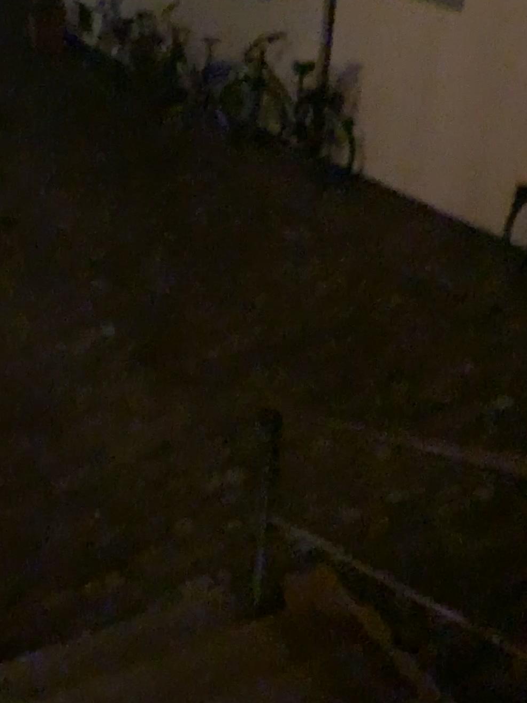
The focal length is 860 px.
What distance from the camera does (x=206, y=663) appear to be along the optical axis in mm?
2705

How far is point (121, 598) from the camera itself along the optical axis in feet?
10.6

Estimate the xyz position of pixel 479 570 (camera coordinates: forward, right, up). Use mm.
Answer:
(3425, 825, -839)

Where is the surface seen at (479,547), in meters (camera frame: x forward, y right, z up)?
(3.50, 0.84, -0.76)

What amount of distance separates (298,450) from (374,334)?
114 centimetres

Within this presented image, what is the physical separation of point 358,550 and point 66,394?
1.73 m

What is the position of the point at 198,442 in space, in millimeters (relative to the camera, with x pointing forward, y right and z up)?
(4069, -307, -425)

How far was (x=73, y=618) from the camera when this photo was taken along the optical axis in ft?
10.3

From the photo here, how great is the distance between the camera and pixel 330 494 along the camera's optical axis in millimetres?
3782

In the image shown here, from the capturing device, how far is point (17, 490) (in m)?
3.76

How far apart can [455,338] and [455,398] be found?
0.61 metres

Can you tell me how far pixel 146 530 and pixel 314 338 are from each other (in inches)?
67.1

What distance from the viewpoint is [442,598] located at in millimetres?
3323

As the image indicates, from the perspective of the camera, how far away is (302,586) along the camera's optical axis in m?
3.02

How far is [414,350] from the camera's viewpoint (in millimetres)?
4757

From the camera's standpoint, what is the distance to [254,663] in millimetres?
2681
